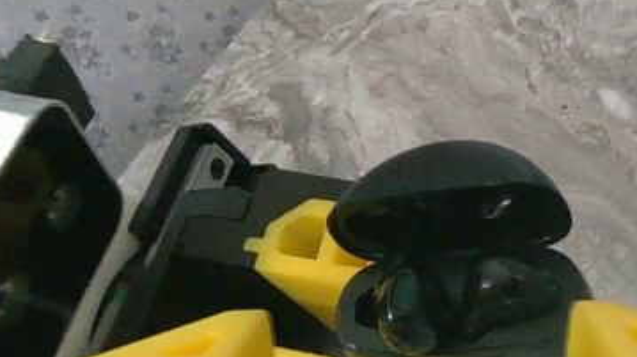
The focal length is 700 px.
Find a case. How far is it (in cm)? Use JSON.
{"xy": [465, 352], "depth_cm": 12.1}
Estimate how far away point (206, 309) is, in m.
0.163
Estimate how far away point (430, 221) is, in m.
0.133
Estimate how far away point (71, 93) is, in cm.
14.1
